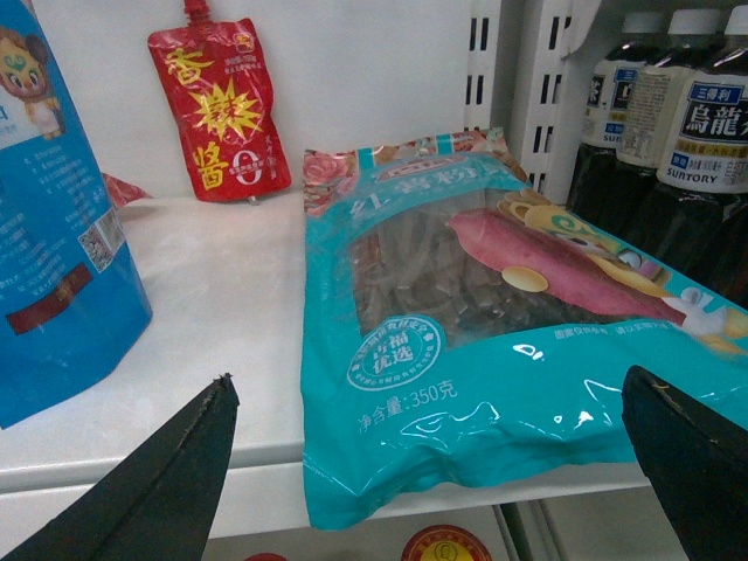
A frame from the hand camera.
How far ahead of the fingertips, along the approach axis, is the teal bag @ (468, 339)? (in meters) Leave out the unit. 0.080
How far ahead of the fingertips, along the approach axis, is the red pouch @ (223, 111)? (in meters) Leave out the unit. 0.362
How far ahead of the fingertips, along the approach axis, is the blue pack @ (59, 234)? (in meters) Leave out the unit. 0.117
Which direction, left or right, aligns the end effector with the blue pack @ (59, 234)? left
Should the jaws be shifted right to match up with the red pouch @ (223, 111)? No.
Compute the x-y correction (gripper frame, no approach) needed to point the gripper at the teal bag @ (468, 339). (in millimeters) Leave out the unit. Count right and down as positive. 25, 43
